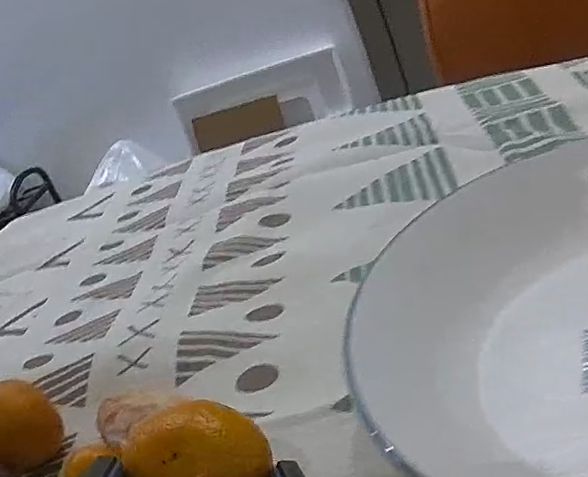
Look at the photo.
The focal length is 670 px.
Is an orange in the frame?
yes
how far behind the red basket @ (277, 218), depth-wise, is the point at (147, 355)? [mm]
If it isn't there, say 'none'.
none
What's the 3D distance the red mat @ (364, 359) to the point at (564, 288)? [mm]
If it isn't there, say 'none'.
none
